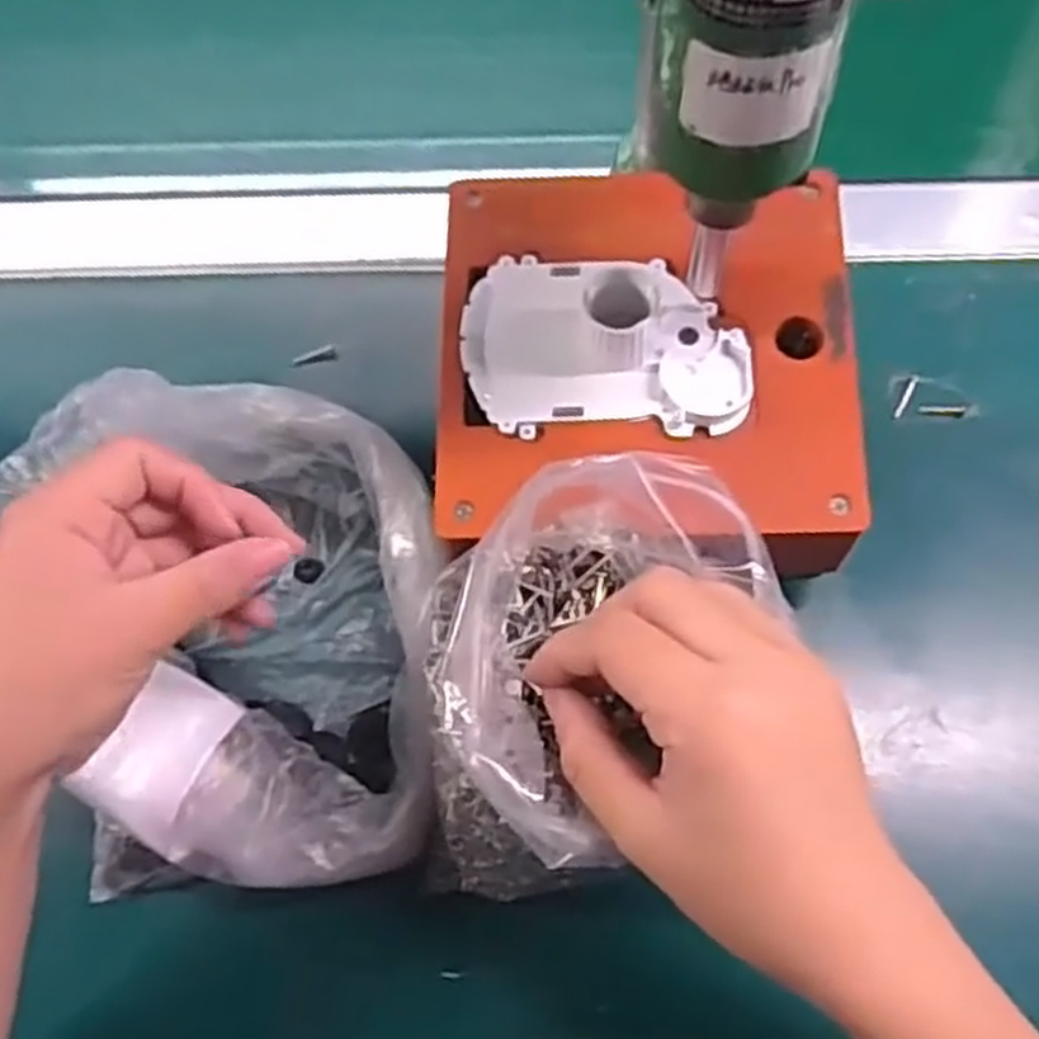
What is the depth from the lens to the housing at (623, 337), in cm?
34.4
